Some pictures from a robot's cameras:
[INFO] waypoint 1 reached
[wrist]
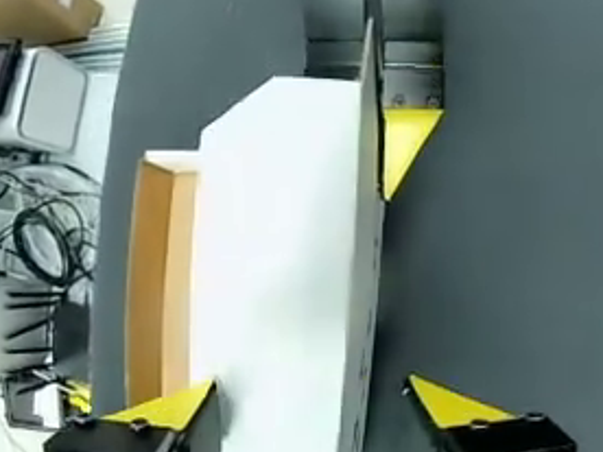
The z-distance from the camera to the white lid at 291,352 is 117 millimeters.
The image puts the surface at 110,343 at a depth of 306 millimeters.
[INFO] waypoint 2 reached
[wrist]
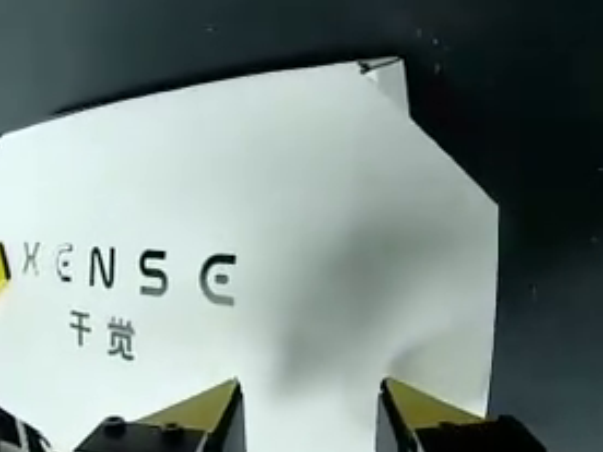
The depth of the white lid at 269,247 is 133 millimeters.
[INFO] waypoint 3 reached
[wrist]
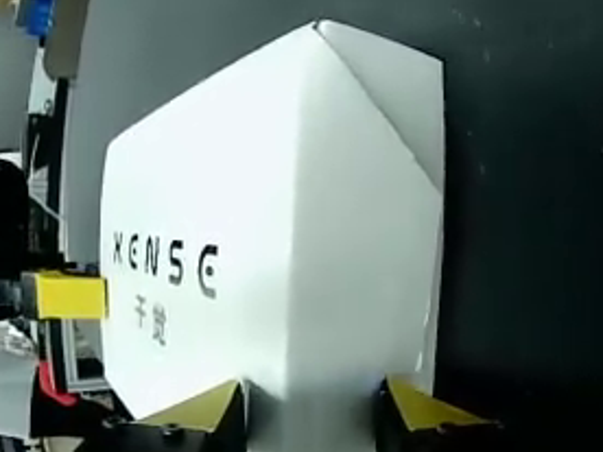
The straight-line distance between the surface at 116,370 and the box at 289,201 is 170 millimeters.
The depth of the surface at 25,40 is 2470 millimeters.
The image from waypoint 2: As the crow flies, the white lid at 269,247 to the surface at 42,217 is 110 millimeters.
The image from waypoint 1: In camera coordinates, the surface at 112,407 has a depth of 304 millimeters.
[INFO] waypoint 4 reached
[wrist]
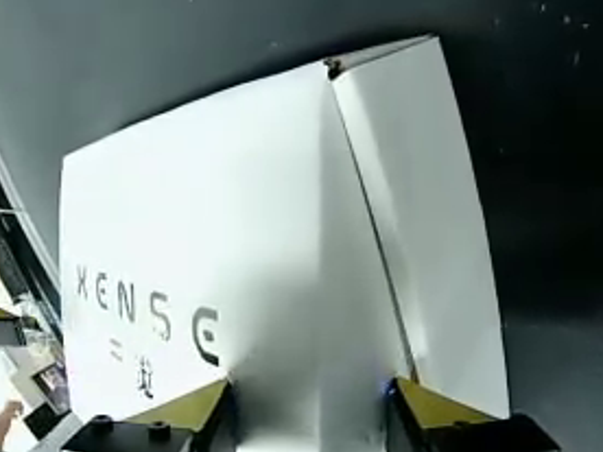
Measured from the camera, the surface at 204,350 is 125 millimeters away.
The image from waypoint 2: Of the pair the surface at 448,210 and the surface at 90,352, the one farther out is the surface at 90,352.
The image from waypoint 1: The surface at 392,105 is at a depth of 149 millimeters.
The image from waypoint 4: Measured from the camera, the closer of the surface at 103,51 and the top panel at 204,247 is the top panel at 204,247.
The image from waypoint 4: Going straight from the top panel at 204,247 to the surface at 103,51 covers 158 millimeters.
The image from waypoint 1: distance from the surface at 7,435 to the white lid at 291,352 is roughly 1637 millimeters
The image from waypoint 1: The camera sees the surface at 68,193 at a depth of 1048 millimeters.
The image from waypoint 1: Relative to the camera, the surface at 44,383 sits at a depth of 1051 millimeters.
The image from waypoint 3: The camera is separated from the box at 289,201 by 96 millimeters.
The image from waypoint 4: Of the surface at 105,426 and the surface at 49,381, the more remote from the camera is the surface at 49,381.
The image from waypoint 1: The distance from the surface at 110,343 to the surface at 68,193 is 880 millimeters.
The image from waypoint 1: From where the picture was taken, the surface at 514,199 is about 261 millimeters away.
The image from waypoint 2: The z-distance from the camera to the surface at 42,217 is 175 millimeters.
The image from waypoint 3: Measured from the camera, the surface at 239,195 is 113 millimeters away.
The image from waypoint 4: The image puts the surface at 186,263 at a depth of 129 millimeters.
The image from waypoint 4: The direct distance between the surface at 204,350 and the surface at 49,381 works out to 3269 millimeters.
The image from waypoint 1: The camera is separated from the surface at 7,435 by 1217 millimeters.
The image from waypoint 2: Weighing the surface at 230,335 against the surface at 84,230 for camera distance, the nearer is the surface at 230,335.
